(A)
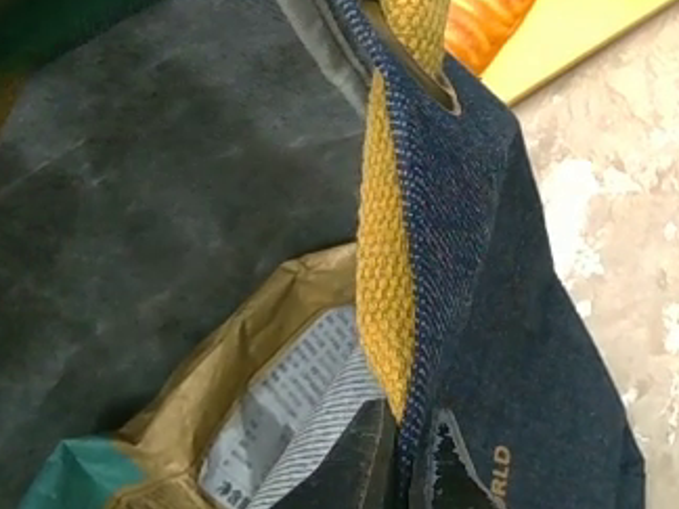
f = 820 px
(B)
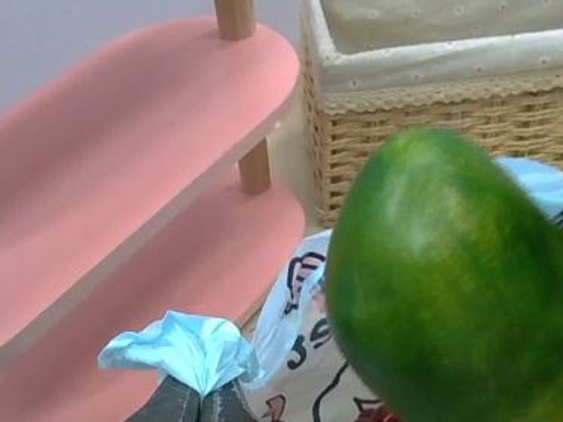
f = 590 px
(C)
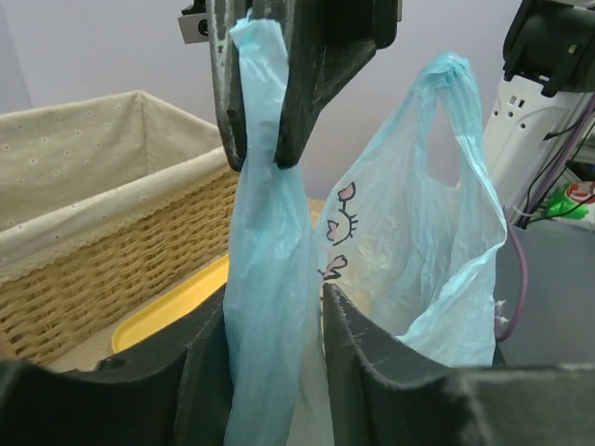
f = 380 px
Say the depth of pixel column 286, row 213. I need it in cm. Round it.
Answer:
9 centimetres
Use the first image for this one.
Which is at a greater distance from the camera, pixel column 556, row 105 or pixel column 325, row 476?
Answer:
pixel column 556, row 105
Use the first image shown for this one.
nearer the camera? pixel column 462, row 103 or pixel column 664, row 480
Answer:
pixel column 462, row 103
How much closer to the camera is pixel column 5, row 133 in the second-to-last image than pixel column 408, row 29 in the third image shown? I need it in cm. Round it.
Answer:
21 centimetres
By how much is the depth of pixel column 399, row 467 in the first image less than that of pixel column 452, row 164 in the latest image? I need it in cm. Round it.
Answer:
66 centimetres
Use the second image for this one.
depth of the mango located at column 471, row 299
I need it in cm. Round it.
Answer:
12 centimetres
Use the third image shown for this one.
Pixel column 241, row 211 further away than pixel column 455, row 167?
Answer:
no
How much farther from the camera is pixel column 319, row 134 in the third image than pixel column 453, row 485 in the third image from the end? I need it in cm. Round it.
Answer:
64 centimetres
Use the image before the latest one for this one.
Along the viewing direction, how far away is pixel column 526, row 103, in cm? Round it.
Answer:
51 centimetres
